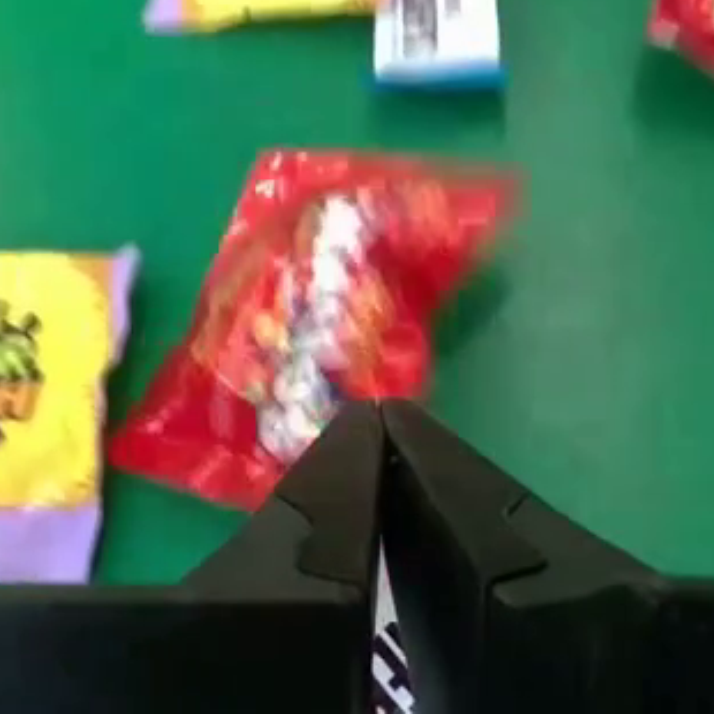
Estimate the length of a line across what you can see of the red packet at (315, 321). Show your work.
Real size ≈ 8.0 cm
Edge pixels: (221, 500), (401, 158)
Size in the image = √((401 − 221)² + (500 − 158)²) = 386 px
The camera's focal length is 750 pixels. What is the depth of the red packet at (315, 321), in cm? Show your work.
Distance = focal length × real size / size in the image = 750 × 8.0 / 386 = 15.5 cm
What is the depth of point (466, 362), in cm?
15.7
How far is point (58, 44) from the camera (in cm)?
21.9
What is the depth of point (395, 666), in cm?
13.4
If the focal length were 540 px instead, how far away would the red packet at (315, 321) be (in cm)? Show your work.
Distance = focal length × real size / size in the image = 540 × 8.0 / 386 = 11.2 cm
